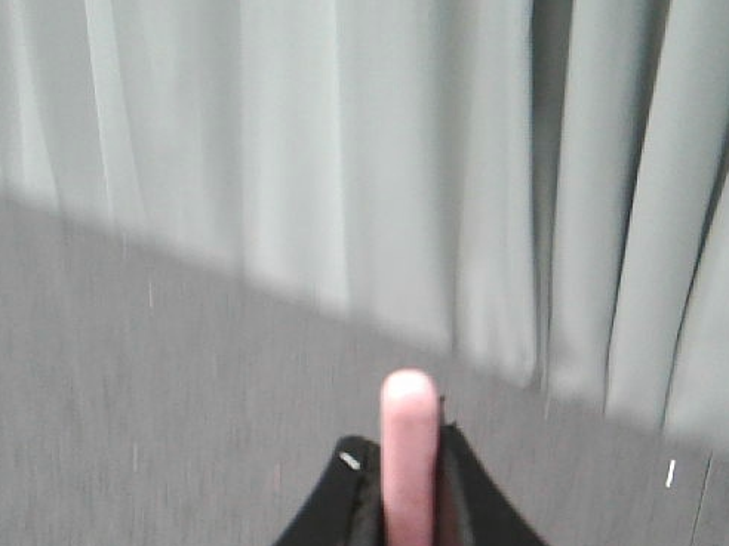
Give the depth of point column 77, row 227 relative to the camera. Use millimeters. 854 mm
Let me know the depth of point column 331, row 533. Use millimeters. 83 mm
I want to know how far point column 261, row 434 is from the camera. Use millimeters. 565 mm
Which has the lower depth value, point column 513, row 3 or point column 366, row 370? point column 513, row 3
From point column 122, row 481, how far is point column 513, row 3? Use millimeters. 439 mm
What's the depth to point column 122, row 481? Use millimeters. 514 mm
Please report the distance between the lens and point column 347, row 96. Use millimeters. 638 mm
